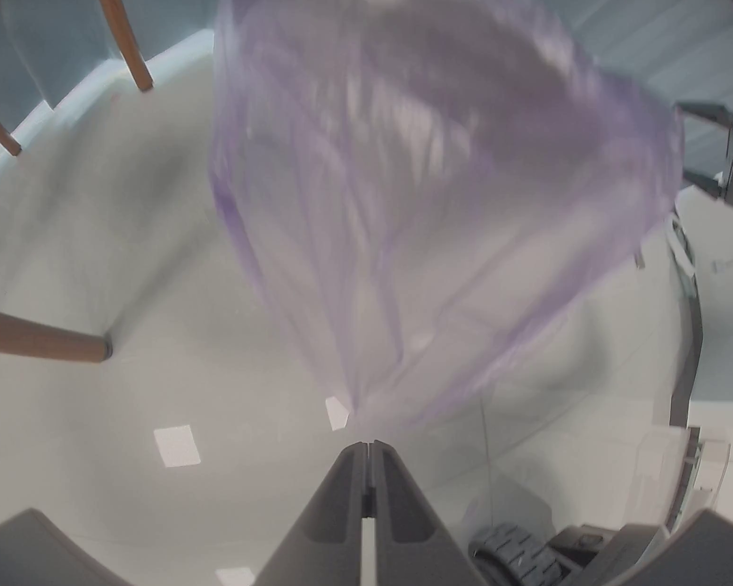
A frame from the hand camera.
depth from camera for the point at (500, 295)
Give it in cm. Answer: The depth is 29 cm.
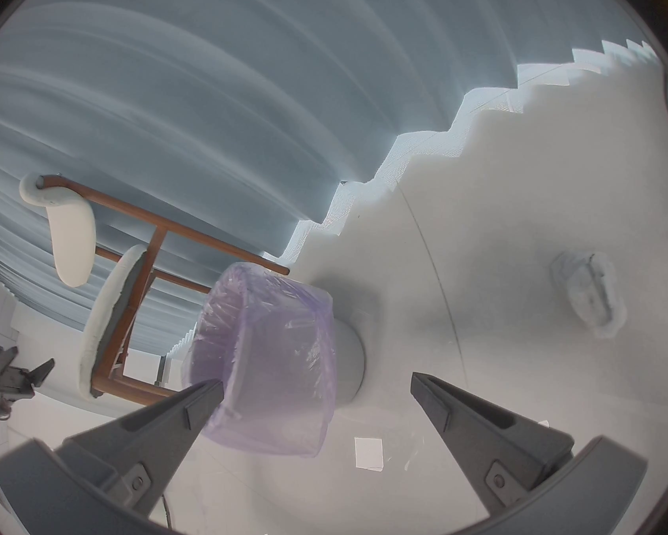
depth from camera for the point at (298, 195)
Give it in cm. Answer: The depth is 49 cm.
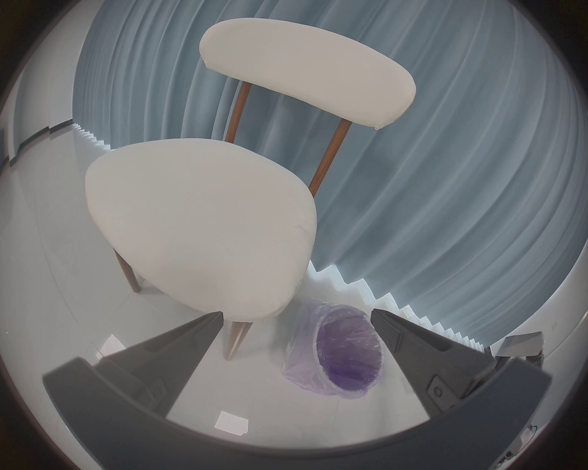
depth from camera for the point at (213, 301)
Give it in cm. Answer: The depth is 12 cm.
